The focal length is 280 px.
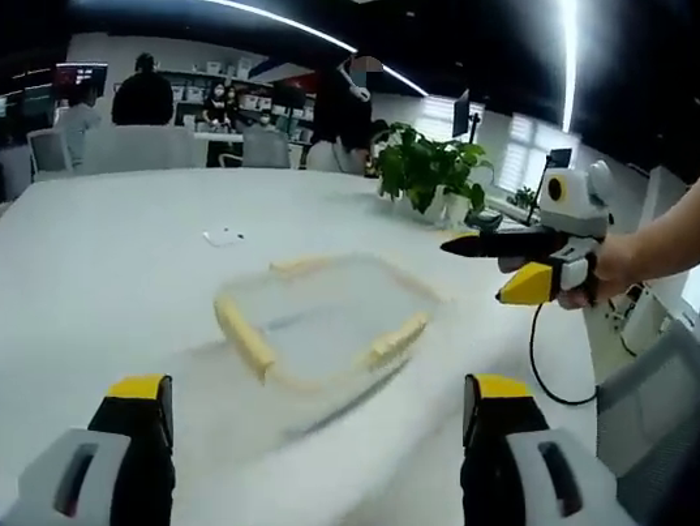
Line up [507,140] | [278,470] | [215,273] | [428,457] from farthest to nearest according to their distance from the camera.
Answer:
[507,140] > [215,273] > [428,457] > [278,470]

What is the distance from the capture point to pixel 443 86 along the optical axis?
14.750 ft

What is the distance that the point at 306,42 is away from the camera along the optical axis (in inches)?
150.62

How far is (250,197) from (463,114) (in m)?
2.07

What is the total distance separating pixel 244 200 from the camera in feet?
1.98

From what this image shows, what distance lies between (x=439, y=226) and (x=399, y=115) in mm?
5458

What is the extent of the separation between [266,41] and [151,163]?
4893mm

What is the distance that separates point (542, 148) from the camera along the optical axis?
153.08 inches

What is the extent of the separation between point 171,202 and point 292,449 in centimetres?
53.4

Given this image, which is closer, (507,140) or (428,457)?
(428,457)

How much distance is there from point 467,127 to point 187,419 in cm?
238.5

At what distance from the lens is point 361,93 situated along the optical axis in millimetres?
1443

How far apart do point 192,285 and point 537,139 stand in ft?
18.70

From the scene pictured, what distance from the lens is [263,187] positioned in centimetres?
75.3

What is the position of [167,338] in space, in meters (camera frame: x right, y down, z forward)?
(-0.160, 0.069, 0.199)

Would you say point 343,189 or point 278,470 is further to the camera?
point 343,189

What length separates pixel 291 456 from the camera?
0.15 m

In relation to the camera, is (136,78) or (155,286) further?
(136,78)

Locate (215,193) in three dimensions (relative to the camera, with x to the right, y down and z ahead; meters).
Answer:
(-0.325, -0.167, 0.600)

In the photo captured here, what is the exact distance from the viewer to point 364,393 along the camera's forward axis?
212mm

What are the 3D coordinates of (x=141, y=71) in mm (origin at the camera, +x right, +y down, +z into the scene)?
(-1689, -1567, 1346)

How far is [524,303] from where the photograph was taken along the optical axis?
16.6 centimetres

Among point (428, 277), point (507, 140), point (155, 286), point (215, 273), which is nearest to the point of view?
point (155, 286)
